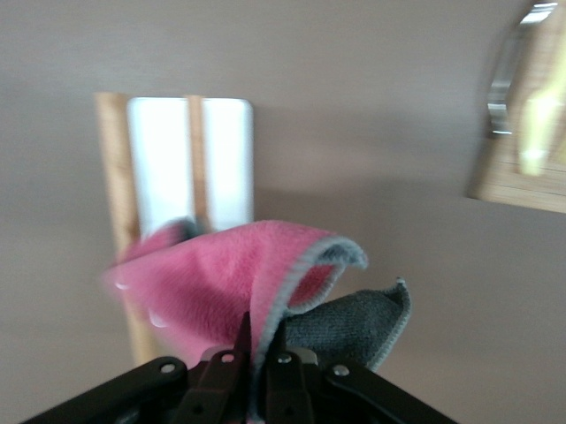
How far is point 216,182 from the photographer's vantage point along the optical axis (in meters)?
0.30

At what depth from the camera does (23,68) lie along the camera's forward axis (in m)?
0.29

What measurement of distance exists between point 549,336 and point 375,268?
0.751ft

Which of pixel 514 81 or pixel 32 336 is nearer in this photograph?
pixel 514 81

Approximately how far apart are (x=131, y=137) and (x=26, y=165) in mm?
105

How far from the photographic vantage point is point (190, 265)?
8.10 inches

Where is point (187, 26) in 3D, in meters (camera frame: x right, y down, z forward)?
(-0.082, -0.159, 0.284)

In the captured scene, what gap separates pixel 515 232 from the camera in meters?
0.35

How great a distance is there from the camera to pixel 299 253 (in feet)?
0.48

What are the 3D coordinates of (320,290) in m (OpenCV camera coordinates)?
(0.018, 0.039, 0.181)

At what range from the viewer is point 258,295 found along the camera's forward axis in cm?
14.3

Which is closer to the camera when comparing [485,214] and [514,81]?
[514,81]

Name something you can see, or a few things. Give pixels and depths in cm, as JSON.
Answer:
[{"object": "white tray", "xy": [225, 160], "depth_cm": 30.0}, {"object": "cloth", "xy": [231, 282], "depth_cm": 18.3}]

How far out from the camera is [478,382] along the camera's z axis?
0.41 metres

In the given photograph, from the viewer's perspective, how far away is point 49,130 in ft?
1.00

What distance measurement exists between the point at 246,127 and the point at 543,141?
269 mm

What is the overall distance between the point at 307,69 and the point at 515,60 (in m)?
0.18

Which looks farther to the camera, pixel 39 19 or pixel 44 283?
pixel 44 283
